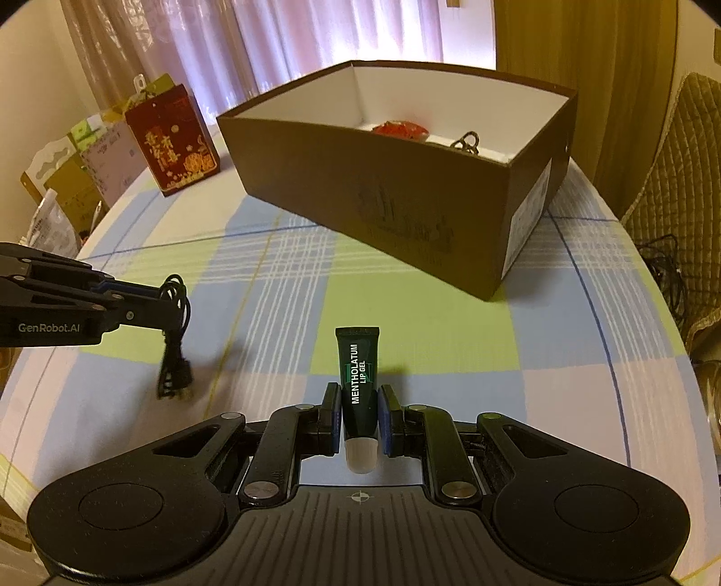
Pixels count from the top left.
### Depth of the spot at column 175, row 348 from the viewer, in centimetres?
around 21.4 centimetres

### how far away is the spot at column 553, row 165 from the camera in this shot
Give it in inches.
around 9.9 inches

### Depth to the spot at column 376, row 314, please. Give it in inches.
around 10.2 inches

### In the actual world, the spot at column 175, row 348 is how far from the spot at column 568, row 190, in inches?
around 16.9 inches

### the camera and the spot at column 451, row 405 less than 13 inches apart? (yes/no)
yes

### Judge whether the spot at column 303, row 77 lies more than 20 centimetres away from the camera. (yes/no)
yes

